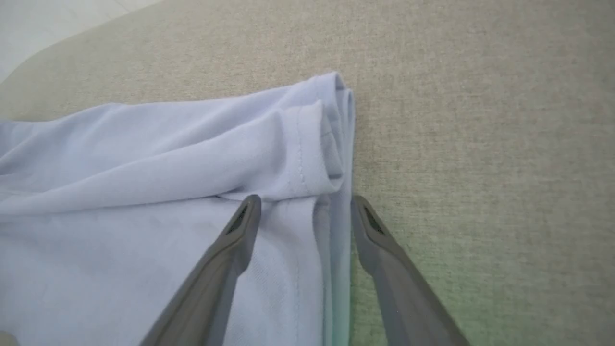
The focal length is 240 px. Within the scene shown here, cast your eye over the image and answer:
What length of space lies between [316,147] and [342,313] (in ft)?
0.227

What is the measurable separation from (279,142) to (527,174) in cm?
10.9

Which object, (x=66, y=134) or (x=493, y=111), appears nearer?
(x=493, y=111)

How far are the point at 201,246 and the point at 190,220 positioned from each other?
0.050ft

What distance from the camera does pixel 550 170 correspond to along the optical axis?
0.099m

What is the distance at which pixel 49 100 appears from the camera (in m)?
0.249

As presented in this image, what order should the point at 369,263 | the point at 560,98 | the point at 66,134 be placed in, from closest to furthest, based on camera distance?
the point at 369,263 → the point at 560,98 → the point at 66,134

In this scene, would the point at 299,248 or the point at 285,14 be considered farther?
the point at 285,14

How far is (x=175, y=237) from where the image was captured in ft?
0.397

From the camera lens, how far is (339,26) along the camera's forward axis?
0.556 feet

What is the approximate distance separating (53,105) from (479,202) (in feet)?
1.253

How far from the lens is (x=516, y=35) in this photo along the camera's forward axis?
129mm

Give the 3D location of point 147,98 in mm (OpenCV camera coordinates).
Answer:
(-131, -61, 193)

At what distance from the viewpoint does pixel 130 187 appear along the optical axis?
123mm

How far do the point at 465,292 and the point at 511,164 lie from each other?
60mm

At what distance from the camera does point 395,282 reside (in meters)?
0.067

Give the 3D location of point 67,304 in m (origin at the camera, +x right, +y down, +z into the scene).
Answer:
(-0.134, 0.075, 0.126)

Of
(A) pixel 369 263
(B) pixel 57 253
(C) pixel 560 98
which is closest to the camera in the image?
(A) pixel 369 263

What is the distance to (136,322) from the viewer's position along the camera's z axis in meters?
0.113

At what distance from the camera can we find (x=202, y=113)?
148 millimetres

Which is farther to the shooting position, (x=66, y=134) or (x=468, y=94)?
(x=66, y=134)

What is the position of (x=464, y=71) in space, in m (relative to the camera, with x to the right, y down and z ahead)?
(0.086, -0.055, 0.127)
